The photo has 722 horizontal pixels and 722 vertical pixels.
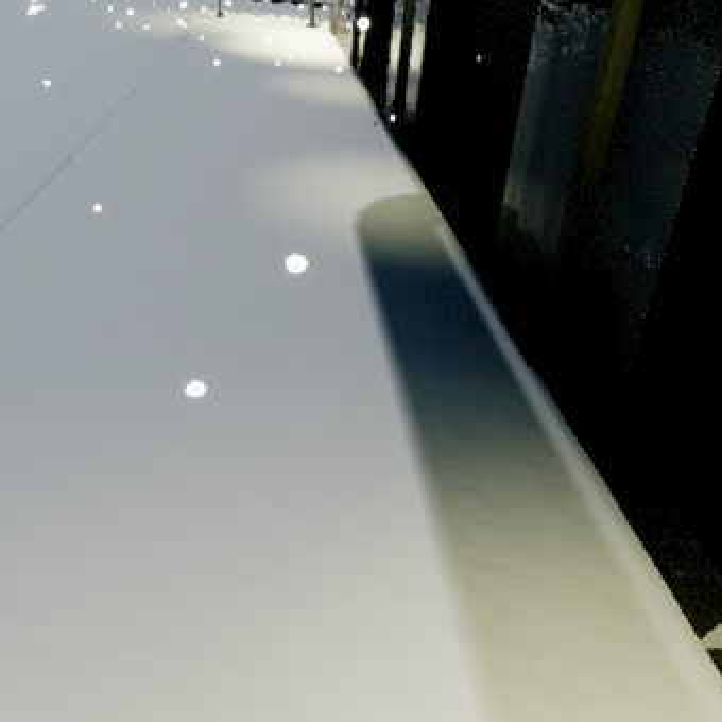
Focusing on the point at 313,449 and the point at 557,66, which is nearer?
the point at 313,449

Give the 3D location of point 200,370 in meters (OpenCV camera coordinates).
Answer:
(-1.22, 0.05, 5.32)

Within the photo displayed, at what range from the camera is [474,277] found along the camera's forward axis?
7.21 metres

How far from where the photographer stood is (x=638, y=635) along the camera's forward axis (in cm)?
363

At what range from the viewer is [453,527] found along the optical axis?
414 cm

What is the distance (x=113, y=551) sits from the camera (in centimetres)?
382

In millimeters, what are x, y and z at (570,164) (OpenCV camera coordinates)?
(1570, -1480, 4893)

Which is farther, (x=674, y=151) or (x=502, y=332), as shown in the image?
(x=502, y=332)

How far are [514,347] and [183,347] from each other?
9.30 ft

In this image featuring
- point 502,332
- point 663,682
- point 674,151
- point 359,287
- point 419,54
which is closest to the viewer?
point 663,682

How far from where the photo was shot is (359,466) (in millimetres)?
4542

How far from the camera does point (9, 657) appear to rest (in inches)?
130

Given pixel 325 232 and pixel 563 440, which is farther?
pixel 325 232

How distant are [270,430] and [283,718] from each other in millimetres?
1958

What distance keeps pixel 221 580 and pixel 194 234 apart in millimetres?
4724

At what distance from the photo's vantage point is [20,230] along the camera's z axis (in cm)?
724

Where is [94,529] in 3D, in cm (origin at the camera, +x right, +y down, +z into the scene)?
(-146, 90, 393)

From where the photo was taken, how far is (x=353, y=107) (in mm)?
14118

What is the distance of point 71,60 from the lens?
668 inches

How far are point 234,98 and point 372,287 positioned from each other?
883 centimetres

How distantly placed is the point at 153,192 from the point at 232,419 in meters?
4.84

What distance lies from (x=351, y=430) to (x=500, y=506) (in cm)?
114

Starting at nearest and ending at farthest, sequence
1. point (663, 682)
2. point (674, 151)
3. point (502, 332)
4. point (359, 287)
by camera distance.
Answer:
point (663, 682)
point (674, 151)
point (502, 332)
point (359, 287)
